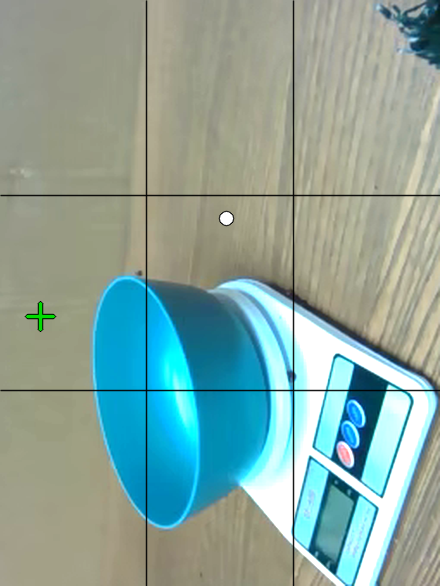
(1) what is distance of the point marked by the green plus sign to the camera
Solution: 63.9 cm.
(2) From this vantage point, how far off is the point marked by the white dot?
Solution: 45.7 cm.
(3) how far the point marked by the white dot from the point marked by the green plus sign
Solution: 29.0 cm.
